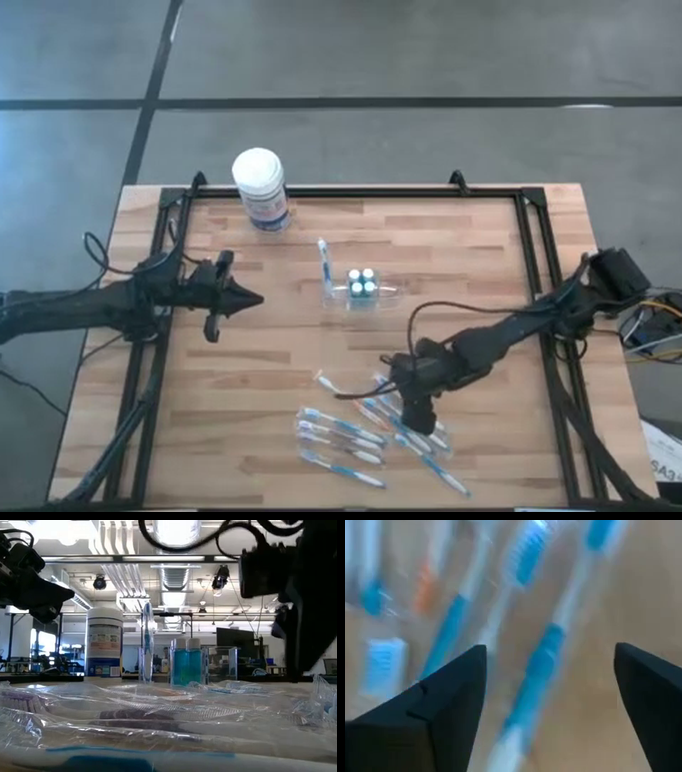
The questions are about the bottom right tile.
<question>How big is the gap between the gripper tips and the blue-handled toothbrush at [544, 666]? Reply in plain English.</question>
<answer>I'd put it at 30 millimeters.</answer>
